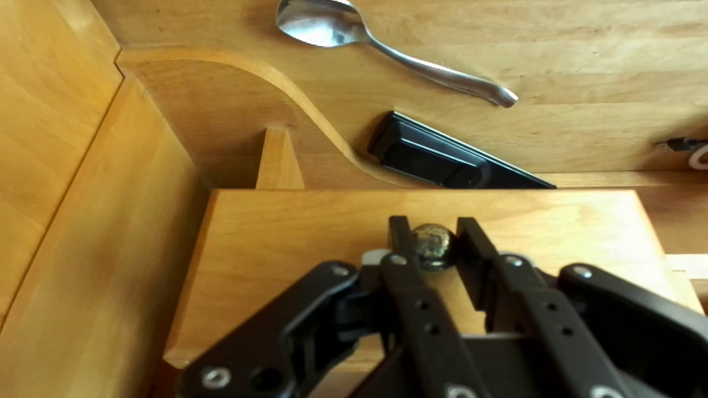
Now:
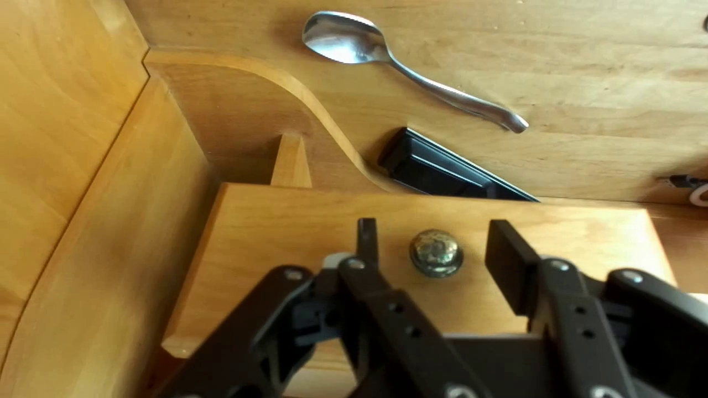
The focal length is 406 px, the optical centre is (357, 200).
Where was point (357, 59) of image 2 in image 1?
[335, 42]
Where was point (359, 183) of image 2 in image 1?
[351, 174]
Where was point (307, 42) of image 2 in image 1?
[281, 26]
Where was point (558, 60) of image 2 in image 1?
[542, 26]
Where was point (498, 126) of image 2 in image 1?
[487, 102]
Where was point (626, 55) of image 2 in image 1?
[612, 15]
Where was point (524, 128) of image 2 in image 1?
[514, 102]
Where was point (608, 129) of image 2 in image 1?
[599, 96]
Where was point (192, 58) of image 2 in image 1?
[166, 55]
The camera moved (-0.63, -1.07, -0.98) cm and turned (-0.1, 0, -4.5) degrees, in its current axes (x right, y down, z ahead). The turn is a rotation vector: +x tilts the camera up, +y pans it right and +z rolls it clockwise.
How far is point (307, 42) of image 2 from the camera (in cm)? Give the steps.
Same point in image 1: (281, 26)
Lens distortion: small
Corrected for the turn = (281, 26) rotated by (0.1, 0, 4.5) degrees = (295, 20)
Parallax in y = 20 - 42 = -22 px
Pixels from centre = 20 - 200 = -180 px
Depth = (focal length * move down - pixels from centre * move ahead) / parallax = (406 * (-1.07) - (-180) * (-0.98)) / (-22) = (-434.42 - 176.4) / (-22) = -610.82 / (-22) = 27.8 cm
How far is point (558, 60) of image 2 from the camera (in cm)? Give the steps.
Same point in image 1: (542, 26)
Lens distortion: small
Corrected for the turn = (542, 26) rotated by (0.1, 0, 4.5) degrees = (555, 40)
Parallax in y = 40 - 60 = -20 px
Pixels from centre = 40 - 200 = -160 px
Depth = (focal length * move down - pixels from centre * move ahead) / parallax = (406 * (-1.07) - (-160) * (-0.98)) / (-20) = (-434.42 - 156.8) / (-20) = -591.22 / (-20) = 29.6 cm
